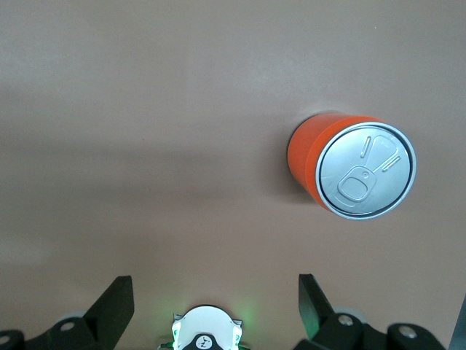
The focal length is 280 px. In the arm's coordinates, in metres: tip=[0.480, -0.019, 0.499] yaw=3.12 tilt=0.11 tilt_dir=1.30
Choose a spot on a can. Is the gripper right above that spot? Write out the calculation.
Can: pixel (353, 162)
Spot straight below the gripper: (233, 152)
Error right in the image ≈ 0.198 m
Error up in the image ≈ 0.012 m (measured in the arm's xy plane; from this camera angle, the point appears below the landing spot)
Image right, in the arm's axes = (cos(yaw), sin(yaw)) = (cos(3.12), sin(3.12)) = (-1.000, 0.022)
Image up, in the arm's axes = (-sin(yaw), cos(yaw)) = (-0.022, -1.000)
Move = error right × image right + error up × image up = 0.198 × (-1.000, 0.022) + 0.012 × (-0.022, -1.000) = (-0.198, -0.008) m
New position = tip + move = (0.480, -0.019) + (-0.198, -0.008) = (0.282, -0.027) m
Distance to move = √((-0.198)² + (-0.008)²) = 0.198 m
Lined up (within 0.02 m)? 0.198 ≥ 0.02, so no
